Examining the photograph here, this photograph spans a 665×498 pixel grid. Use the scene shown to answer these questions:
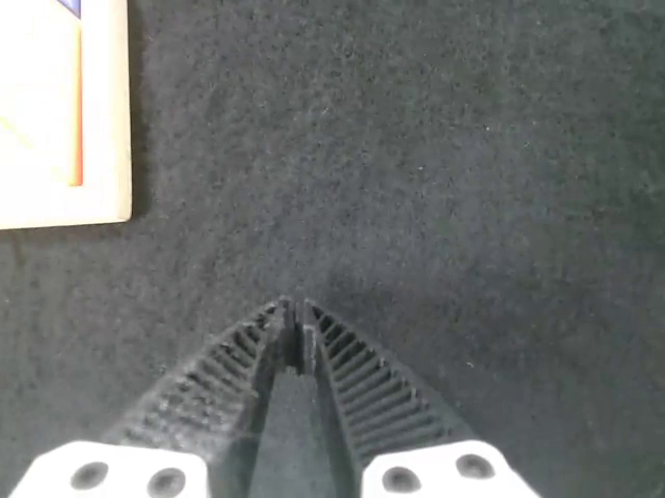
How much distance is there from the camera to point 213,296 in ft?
0.443

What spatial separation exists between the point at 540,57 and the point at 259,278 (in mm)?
104

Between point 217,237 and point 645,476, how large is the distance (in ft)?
0.434

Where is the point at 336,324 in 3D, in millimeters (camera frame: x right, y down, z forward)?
(-2, 18, 113)

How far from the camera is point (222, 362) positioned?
0.336ft

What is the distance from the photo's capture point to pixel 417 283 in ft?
0.432

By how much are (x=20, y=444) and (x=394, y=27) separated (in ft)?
0.537

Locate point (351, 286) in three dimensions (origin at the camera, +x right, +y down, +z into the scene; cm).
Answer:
(0.2, 1.1, 13.3)

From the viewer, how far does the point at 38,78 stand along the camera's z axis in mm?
141

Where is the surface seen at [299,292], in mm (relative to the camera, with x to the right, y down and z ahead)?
(-12, 12, 134)

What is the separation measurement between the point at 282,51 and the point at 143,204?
6.2cm

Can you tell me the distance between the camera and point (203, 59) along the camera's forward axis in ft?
0.470

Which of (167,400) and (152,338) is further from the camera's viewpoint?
(152,338)

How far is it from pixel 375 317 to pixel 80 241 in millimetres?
89

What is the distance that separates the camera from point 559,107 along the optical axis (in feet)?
0.441

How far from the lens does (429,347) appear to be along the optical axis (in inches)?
5.10

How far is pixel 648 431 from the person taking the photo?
0.123 m

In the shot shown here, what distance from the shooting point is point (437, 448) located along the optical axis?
8.0 centimetres

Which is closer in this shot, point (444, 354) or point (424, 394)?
point (424, 394)

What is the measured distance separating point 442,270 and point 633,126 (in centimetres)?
6.8
